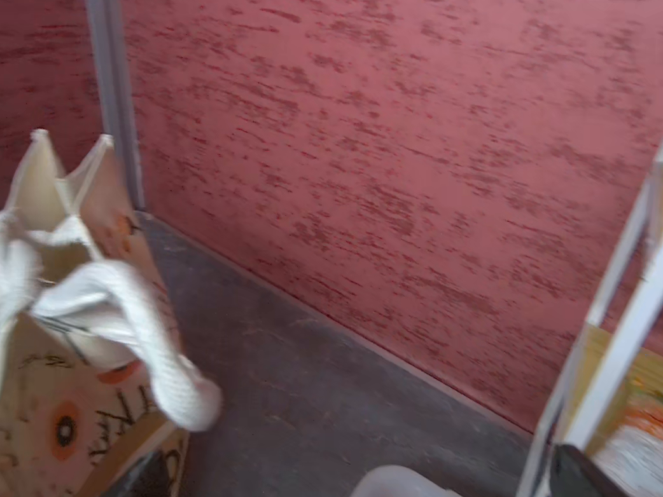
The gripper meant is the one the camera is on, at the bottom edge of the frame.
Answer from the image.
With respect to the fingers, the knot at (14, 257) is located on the left.
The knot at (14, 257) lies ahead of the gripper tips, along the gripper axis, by 14 cm.
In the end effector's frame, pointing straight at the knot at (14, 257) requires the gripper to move down.
